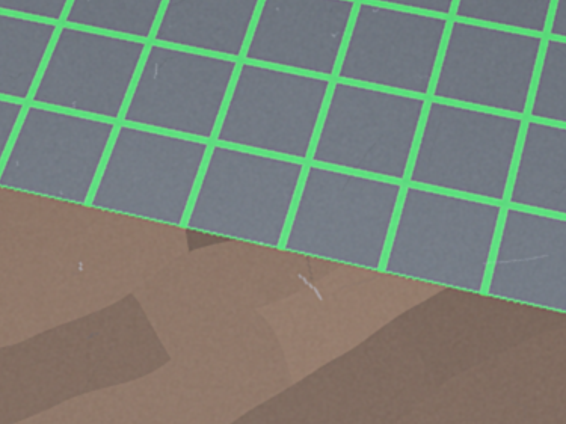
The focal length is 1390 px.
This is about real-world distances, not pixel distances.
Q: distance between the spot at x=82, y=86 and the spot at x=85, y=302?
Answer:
Looks like 8.2 cm.
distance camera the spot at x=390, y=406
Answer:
Roughly 42.9 cm.
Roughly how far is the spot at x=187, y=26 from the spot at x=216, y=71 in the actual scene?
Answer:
Estimated: 2.2 cm.
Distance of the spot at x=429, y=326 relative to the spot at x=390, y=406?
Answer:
The distance is about 2.9 cm.
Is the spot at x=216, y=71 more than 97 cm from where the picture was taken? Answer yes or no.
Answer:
no
